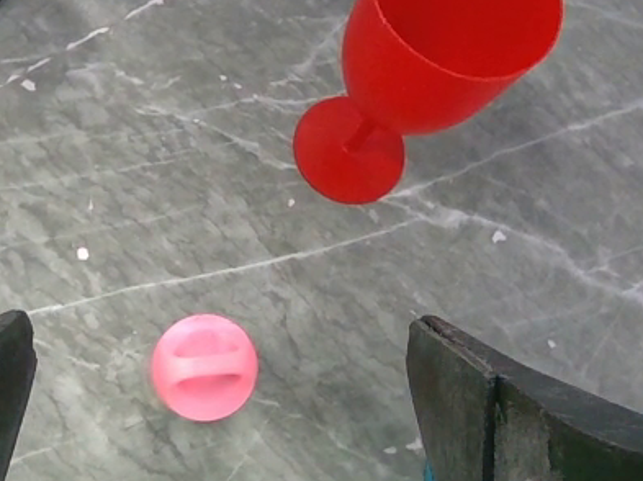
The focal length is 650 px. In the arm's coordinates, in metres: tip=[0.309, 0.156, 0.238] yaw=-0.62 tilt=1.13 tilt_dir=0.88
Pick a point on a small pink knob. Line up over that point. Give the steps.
Small pink knob: pixel (205, 359)
Going straight down, the gripper lands at: (197, 355)
Offset right in the picture ≈ 0.002 m
Offset up in the picture ≈ -0.001 m
Picture right, in the arm's axes = (cos(yaw), sin(yaw)) = (cos(-0.62), sin(-0.62)) = (0.814, -0.581)
Picture up, in the arm's axes = (-sin(yaw), cos(yaw)) = (0.581, 0.814)
Move = offset right × picture right + offset up × picture up = 0.002 × (0.814, -0.581) + (-0.001) × (0.581, 0.814) = (0.001, -0.002) m
Goal = tip + move = (0.309, 0.156) + (0.001, -0.002) = (0.310, 0.154) m
Length of the move = √(0.001² + (-0.002)²) = 0.002 m
Lined up to begin with (within 0.02 m)? 0.002 < 0.02, so yes
